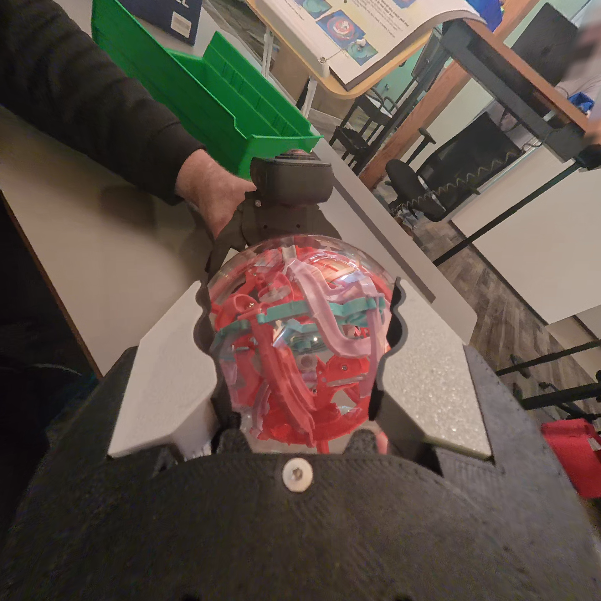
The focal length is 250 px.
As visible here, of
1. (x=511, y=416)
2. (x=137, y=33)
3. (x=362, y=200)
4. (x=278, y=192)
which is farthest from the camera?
(x=362, y=200)

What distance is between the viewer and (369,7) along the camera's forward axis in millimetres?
470

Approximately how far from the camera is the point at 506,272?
390.3 centimetres

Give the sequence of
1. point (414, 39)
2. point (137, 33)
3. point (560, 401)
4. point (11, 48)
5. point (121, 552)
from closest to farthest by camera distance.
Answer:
point (121, 552)
point (11, 48)
point (137, 33)
point (414, 39)
point (560, 401)

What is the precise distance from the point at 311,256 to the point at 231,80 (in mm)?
531

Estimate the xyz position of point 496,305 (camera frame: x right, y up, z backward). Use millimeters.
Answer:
(2456, -69, -3158)

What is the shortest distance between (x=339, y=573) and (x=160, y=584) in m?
0.027

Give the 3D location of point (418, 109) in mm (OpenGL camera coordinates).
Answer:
(1100, 1779, -2347)

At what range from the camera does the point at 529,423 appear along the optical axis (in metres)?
0.063

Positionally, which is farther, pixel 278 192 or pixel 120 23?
pixel 120 23

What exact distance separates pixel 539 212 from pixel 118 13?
187.54 inches

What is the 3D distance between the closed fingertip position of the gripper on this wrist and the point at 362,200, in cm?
61.6

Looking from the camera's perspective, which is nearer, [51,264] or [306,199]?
[306,199]

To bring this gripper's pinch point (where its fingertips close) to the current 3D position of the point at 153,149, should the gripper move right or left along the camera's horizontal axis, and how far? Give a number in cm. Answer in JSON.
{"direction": "left", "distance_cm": 15.0}

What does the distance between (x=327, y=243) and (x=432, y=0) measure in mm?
654

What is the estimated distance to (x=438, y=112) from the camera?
2.327 meters

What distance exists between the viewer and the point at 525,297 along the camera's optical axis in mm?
3859

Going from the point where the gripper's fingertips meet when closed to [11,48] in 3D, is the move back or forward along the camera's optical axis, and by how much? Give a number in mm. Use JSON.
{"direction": "forward", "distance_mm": 61}

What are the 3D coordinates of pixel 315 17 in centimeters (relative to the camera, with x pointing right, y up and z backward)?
(2.7, 53.1, -47.3)

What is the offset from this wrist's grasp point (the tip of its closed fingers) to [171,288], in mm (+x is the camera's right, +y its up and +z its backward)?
(-134, -2, -108)

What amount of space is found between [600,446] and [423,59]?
11.031ft

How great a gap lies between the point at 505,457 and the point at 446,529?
0.025m

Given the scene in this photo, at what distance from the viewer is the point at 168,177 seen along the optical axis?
10.63 inches

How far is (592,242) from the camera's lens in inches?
127.43

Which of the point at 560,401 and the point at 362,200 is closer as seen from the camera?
the point at 362,200

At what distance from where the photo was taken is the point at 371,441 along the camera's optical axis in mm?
58

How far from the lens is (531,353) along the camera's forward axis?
2915mm
